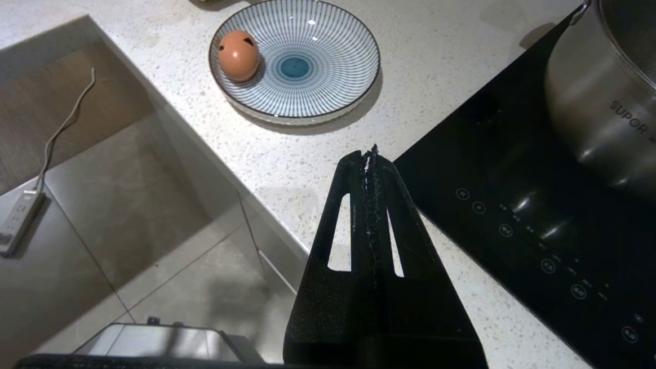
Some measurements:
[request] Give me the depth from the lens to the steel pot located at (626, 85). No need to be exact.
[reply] 27 centimeters
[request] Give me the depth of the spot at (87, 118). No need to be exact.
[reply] 132 centimeters
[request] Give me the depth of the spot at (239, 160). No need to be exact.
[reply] 36 centimeters
